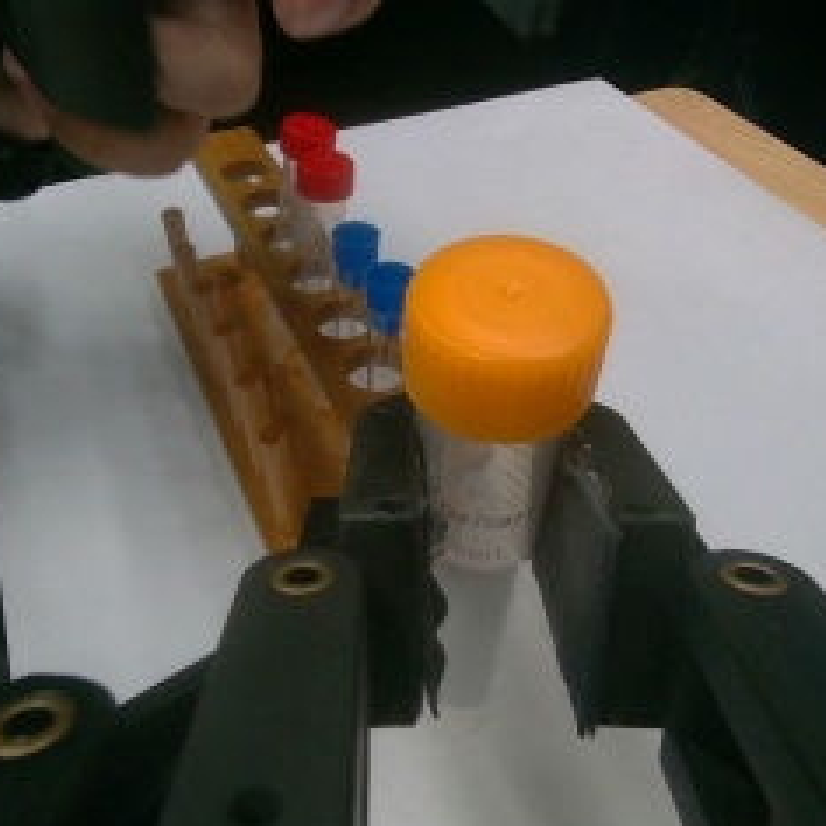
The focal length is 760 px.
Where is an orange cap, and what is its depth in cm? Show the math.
Position in the image: (509, 302)
Edges: (407, 325), (604, 353)
Size in the image = √((604 − 407)² + (353 − 325)²) = 199 px
Actual size ≈ 1.7 cm
Depth = focal length × actual size / size in the image = 760 × 1.7 / 199 = 6.5 cm
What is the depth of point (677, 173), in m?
0.529
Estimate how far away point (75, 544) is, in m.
0.315
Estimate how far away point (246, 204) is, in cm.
34.6
